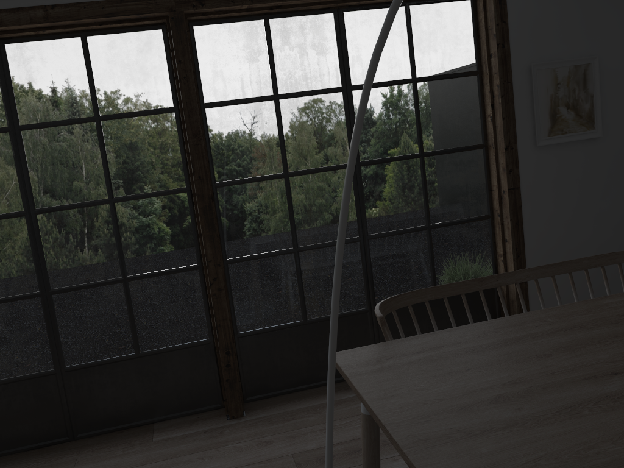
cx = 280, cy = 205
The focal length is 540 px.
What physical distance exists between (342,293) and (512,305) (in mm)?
1047

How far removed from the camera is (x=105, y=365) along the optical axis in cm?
294

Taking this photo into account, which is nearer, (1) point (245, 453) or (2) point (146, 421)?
(1) point (245, 453)

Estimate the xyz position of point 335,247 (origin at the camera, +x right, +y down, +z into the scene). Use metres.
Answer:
(0.32, 0.24, 3.12)

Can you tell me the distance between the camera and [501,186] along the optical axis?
3.18 metres

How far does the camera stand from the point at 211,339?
303cm

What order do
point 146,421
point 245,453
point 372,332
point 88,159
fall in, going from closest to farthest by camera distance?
point 245,453
point 88,159
point 146,421
point 372,332

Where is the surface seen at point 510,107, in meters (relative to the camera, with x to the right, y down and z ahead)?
(1.31, -0.56, 3.07)

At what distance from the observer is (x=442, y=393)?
1.45m

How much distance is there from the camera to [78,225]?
284cm

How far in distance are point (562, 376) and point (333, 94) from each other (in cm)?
197

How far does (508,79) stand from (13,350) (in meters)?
3.08

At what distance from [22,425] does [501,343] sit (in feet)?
8.21

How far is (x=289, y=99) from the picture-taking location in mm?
2979

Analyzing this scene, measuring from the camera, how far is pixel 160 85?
2.84 m

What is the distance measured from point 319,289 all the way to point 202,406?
0.94 m

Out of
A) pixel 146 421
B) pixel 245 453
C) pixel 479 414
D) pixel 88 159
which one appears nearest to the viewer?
pixel 479 414

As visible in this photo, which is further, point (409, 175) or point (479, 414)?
point (409, 175)

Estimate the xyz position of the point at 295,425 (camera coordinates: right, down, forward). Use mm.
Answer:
(81, 1144, 2795)

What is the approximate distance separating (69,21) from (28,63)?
327 mm

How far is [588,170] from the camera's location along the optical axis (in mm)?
3216

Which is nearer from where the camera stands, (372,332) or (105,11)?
(105,11)

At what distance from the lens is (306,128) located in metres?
3.02
